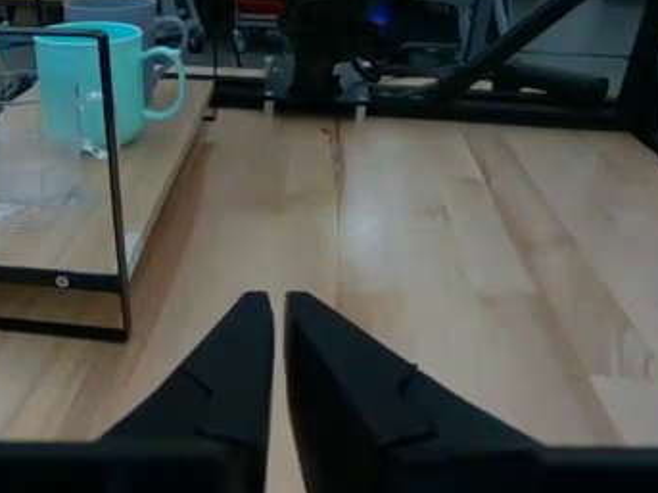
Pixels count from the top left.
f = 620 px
Q1. What is the range offset of the point at column 373, row 190 behind the point at column 563, row 336? I need it in mm.
A1. 166mm.

Q2. Report the point-to-point distance between the point at column 541, row 396 and the point at column 373, row 190. I need it in mm.
A2. 261mm.

Q3. Find out if the point at column 83, row 338 is farther than 150mm from the camera
Write 1 for yes and 0 for no.
A3. 1

Q4. From where this photo was taken, how far away is the point at column 541, row 396? I need it in mm.
A4. 358mm.

Q5. In this picture, how far from the camera is the point at column 25, row 309? I need it in mm.
A5. 373mm.

